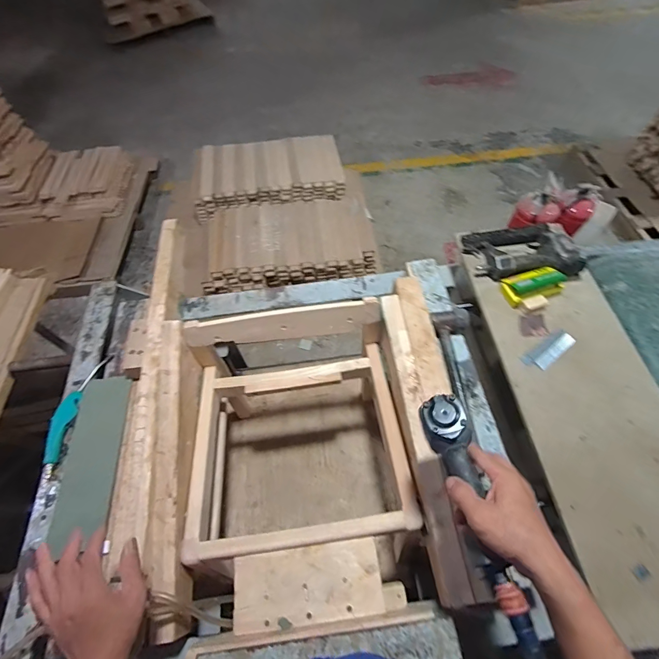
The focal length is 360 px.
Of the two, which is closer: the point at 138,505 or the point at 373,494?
the point at 138,505

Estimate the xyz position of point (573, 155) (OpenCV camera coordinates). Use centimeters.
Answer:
(150.4, -107.3, 223.7)

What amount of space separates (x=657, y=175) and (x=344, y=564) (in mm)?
2430

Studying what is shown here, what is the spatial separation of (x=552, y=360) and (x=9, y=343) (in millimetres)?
1274

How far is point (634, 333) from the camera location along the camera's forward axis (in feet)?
3.101

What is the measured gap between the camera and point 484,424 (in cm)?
69.7

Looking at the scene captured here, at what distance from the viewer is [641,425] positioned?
669mm

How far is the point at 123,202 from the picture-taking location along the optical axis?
2.104 meters

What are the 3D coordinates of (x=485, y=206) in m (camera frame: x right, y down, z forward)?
(0.930, -0.732, 2.166)

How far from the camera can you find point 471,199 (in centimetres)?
221.2

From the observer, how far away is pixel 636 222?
1942 millimetres

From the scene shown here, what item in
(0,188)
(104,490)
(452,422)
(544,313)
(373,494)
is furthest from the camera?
(0,188)

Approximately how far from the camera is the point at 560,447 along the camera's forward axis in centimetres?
65.7

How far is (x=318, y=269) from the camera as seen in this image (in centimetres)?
158.8

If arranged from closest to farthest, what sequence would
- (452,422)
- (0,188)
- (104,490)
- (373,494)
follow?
(452,422) → (104,490) → (373,494) → (0,188)

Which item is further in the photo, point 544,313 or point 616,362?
point 544,313

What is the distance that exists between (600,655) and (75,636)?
55.8 cm

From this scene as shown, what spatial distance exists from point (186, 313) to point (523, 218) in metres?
1.291

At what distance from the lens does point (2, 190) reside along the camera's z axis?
196.0 cm

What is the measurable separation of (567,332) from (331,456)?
0.741 meters

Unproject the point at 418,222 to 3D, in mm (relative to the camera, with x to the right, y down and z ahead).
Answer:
(516, -622, 2107)

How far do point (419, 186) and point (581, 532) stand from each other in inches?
83.13

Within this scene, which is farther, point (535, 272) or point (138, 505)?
point (535, 272)
